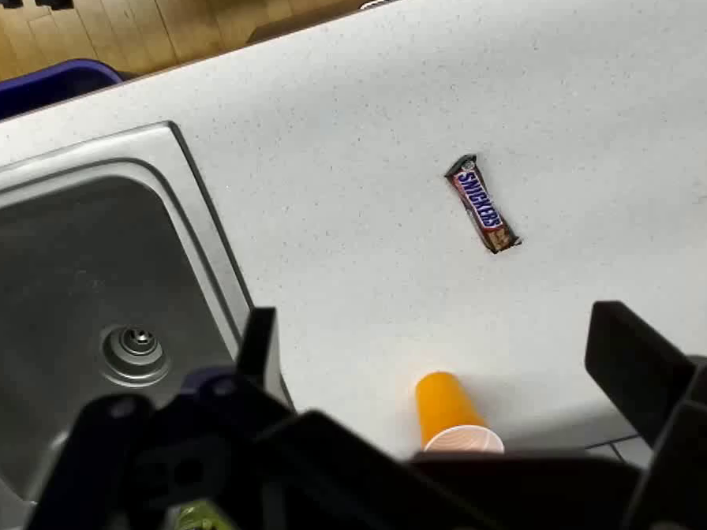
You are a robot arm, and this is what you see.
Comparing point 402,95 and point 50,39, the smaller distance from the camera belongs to point 402,95.
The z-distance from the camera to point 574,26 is 563 mm.
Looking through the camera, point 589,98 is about 596 mm away.
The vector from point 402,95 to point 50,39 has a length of 1109 mm.
